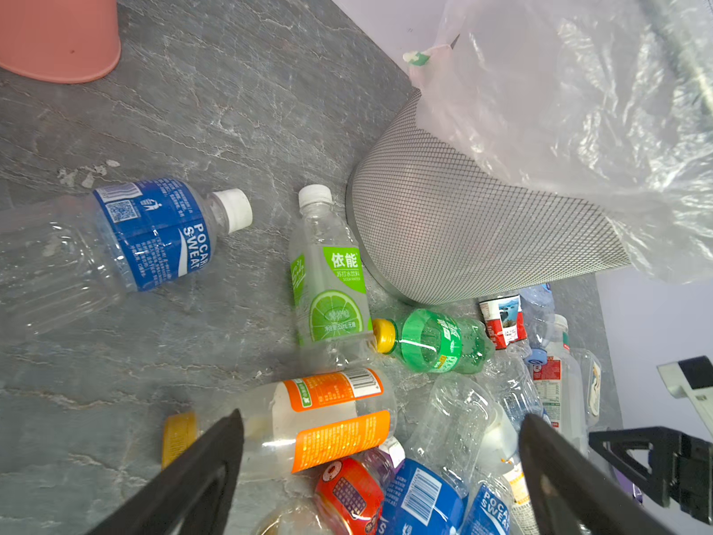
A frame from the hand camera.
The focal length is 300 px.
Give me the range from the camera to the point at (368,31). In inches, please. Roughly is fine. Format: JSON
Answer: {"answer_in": 20}
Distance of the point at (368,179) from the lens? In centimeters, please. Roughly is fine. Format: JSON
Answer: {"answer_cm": 31}
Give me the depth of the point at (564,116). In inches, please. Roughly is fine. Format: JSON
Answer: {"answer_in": 6}
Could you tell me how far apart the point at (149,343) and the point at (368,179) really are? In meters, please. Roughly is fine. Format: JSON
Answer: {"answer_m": 0.23}
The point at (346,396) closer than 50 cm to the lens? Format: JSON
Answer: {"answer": true}
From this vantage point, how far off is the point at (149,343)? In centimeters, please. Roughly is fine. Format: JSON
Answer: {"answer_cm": 22}
